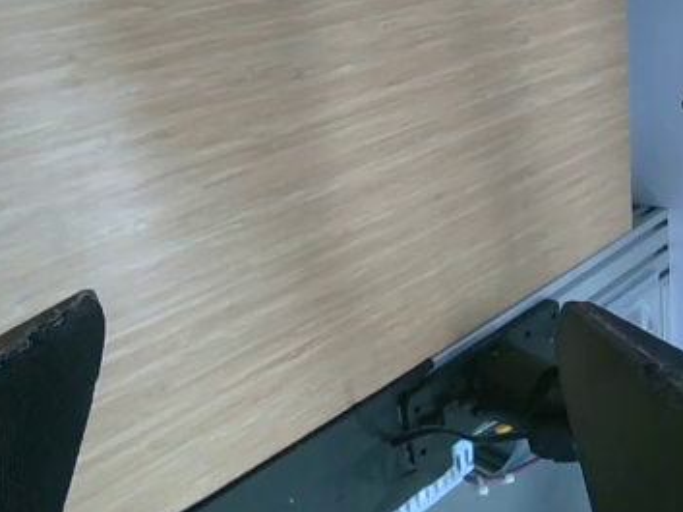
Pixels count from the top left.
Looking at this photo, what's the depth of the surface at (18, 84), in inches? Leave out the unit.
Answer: 14.6
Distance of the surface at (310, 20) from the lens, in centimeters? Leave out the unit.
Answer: 47.2
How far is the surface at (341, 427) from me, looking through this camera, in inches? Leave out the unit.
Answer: 22.1
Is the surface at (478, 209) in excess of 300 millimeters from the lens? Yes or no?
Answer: Yes
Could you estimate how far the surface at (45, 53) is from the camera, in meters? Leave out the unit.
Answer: 0.375
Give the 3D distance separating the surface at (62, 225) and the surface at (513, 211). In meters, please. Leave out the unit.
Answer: 0.382
